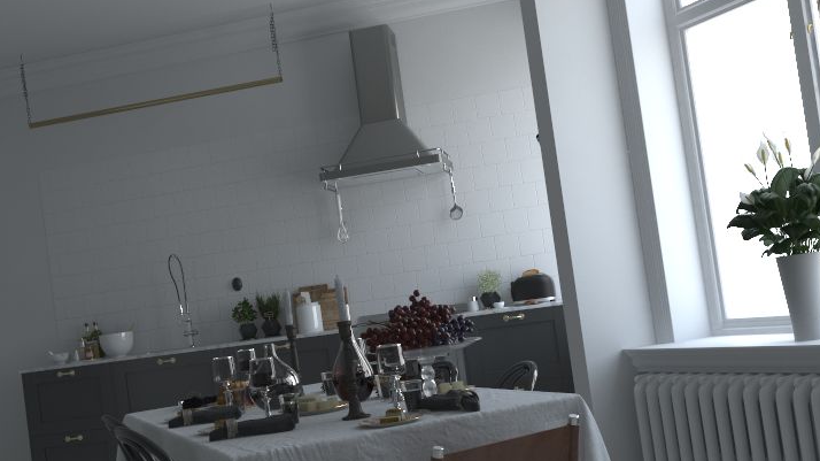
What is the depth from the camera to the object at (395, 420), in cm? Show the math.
Edges: (359, 424), (422, 415)
Physical span across the line of sight ≈ 18.0 cm
Apparent span = sqrt((422 - 359)^2 + (424 - 415)^2) = 64 px
Focal length ≈ 1020 px
Depth = focal length * physical span / apparent span = 1020 * 18.0 / 64 = 286.9 cm
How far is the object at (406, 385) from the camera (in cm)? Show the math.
Edges: (375, 386), (437, 386)
Physical span across the line of sight ≈ 22.7 cm
Apparent span = 437 - 375 = 62 px
Depth = focal length * physical span / apparent span = 1020 * 22.7 / 62 = 373.5 cm
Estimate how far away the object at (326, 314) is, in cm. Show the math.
Edges: (307, 292), (307, 335)
Physical span across the line of sight ≈ 31.2 cm
Apparent span = 335 - 292 = 43 px
Depth = focal length * physical span / apparent span = 1020 * 31.2 / 43 = 740.1 cm
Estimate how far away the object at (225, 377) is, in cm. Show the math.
Edges: (223, 356), (226, 405)
Physical span across the line of sight ≈ 18.4 cm
Apparent span = sqrt((226 - 223)^2 + (405 - 356)^2) = 49 px
Depth = focal length * physical span / apparent span = 1020 * 18.4 / 49 = 383.0 cm
